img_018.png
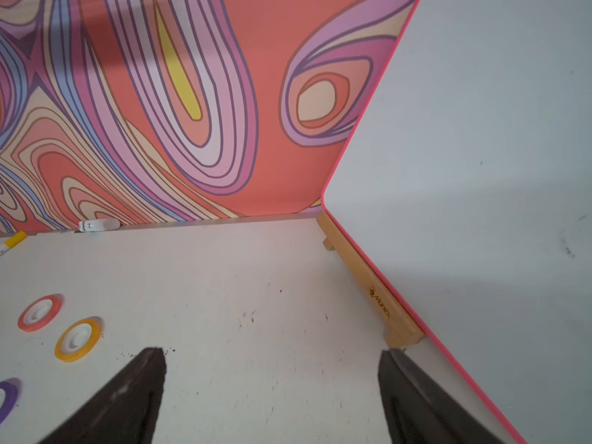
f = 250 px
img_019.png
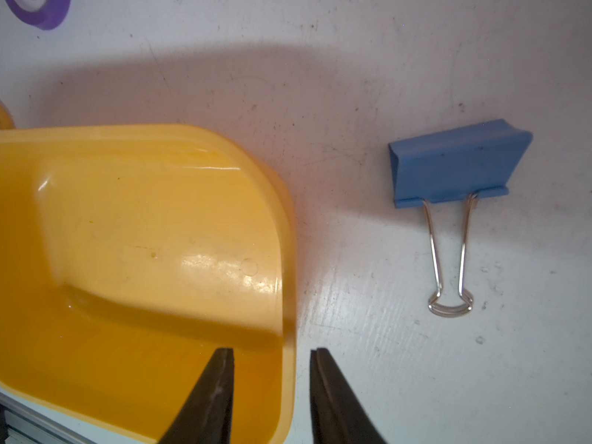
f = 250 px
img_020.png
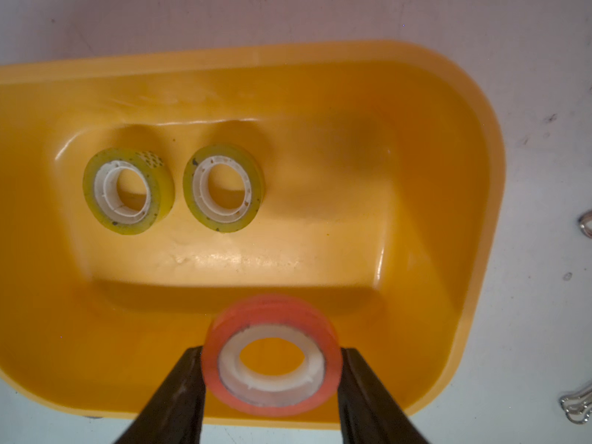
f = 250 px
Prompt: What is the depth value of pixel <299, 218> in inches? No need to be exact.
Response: 6

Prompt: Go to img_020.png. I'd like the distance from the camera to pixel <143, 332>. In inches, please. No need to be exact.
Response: 7

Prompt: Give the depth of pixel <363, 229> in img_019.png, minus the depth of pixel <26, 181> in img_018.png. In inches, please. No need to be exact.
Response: -12

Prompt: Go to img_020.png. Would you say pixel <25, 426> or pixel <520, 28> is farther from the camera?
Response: pixel <25, 426>

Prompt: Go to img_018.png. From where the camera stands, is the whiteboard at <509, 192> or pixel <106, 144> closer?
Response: whiteboard at <509, 192>

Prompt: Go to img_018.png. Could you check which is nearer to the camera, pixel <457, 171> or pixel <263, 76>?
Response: pixel <457, 171>

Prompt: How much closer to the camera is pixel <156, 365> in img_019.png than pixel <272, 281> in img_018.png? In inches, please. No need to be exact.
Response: 7

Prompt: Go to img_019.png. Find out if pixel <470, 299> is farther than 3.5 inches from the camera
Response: yep

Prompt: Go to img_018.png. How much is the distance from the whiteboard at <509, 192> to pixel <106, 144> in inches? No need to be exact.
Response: 22

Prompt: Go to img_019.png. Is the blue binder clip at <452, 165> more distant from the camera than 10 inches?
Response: nope

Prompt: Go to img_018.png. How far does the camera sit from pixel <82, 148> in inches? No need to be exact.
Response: 17

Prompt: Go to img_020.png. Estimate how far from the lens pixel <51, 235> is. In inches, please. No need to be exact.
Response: 6

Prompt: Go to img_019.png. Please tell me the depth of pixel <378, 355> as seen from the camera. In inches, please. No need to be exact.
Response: 7

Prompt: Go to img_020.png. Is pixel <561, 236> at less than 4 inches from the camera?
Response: nope

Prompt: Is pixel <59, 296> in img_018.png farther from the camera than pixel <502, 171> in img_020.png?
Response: yep

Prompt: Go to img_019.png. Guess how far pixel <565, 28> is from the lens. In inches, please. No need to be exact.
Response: 5

